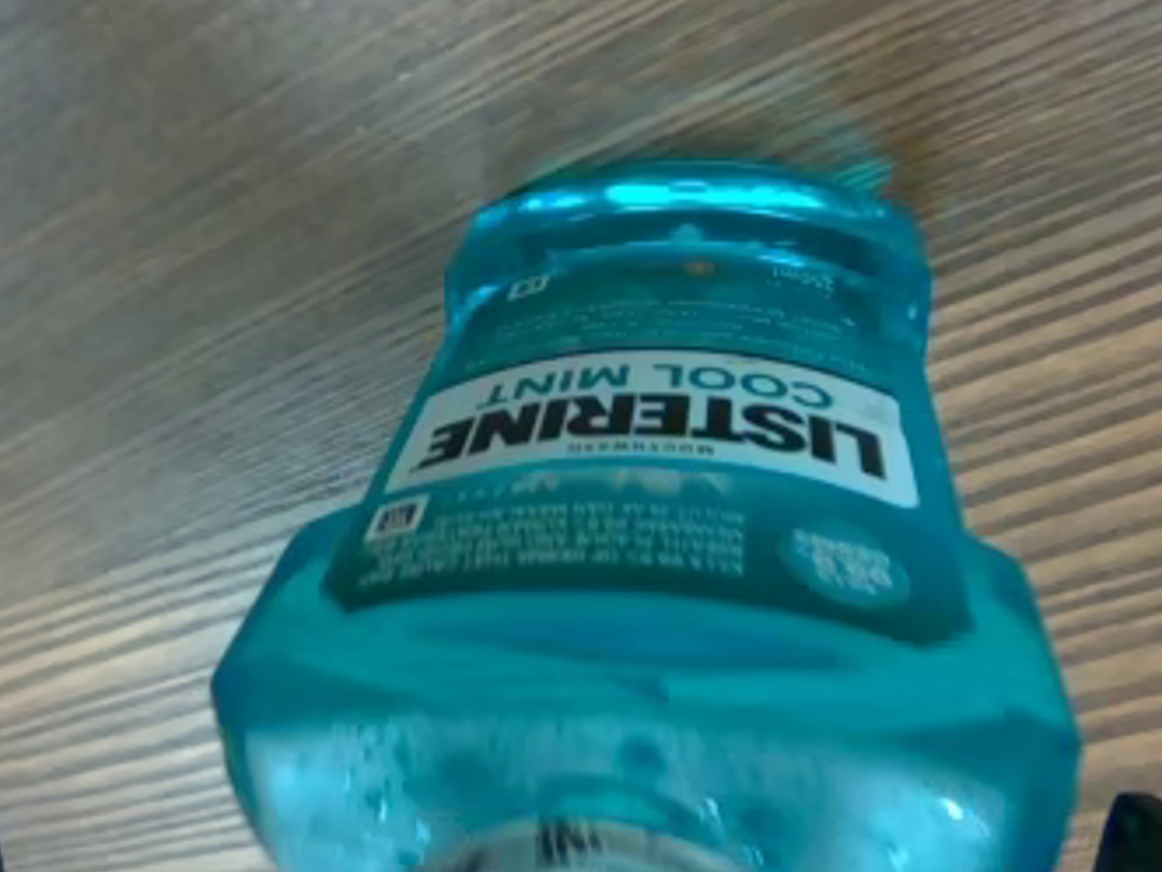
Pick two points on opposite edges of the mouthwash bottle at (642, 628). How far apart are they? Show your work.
Physical size ~ 7.3 cm
Edge pixels: (227, 763), (963, 525)
Size in pixels = sqrt((963 - 227)**2 + (763 - 525)**2) = 774 px
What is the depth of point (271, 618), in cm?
10.0
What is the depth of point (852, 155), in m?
0.193
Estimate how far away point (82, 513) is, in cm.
26.1
